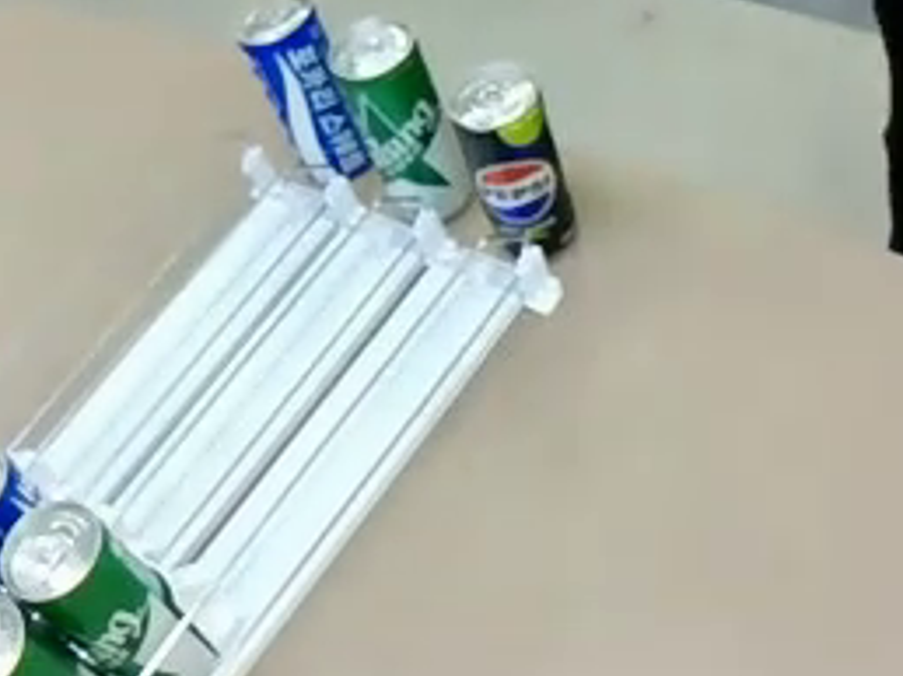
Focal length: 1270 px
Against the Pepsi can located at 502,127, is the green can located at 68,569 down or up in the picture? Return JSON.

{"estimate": "down"}

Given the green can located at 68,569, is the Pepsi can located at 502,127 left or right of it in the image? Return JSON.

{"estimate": "right"}

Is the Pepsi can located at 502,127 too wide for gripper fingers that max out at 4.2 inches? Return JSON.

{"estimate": false}

